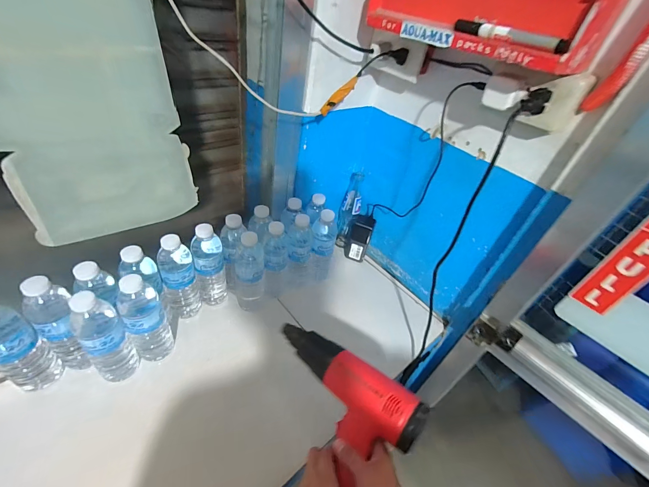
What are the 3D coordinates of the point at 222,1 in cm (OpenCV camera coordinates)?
(-21.2, -50.1, 62.3)

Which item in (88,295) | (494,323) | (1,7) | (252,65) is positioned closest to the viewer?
(1,7)

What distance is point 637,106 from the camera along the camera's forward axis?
36.8cm

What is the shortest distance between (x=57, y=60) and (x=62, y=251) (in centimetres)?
40.7

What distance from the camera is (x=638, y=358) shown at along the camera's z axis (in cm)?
44.9

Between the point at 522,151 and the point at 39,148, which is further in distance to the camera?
the point at 522,151

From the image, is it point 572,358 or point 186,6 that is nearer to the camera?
point 572,358

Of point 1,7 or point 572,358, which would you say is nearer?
point 1,7

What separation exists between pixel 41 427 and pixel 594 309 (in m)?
0.90

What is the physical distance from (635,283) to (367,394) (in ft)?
1.32

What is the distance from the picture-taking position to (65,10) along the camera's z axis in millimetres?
334

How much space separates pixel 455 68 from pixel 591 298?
44.0 cm

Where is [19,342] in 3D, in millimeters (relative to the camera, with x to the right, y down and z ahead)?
(-448, 145, 444)

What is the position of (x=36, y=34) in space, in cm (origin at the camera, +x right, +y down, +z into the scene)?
(-31.5, -22.9, 33.0)

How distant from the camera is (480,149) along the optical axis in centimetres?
55.4

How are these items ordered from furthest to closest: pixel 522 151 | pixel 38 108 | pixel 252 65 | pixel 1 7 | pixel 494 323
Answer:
pixel 252 65 > pixel 494 323 > pixel 522 151 > pixel 38 108 > pixel 1 7

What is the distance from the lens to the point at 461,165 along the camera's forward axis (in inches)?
23.39

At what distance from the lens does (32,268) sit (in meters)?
0.47

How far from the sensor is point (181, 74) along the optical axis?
2.143 feet

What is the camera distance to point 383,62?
57.5 cm

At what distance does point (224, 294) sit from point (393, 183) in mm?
472

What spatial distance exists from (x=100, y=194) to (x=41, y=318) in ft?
0.69

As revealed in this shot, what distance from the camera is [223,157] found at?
0.83 m
